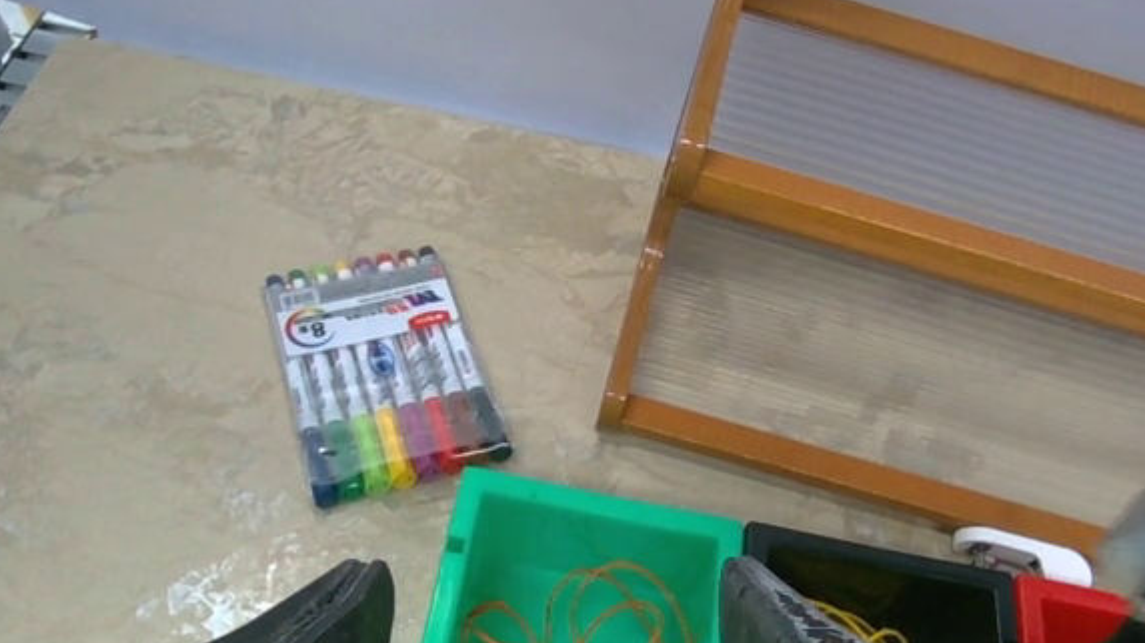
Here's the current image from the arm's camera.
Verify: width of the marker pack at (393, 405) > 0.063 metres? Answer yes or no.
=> yes
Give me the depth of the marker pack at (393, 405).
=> The camera is separated from the marker pack at (393, 405) by 0.442 metres.
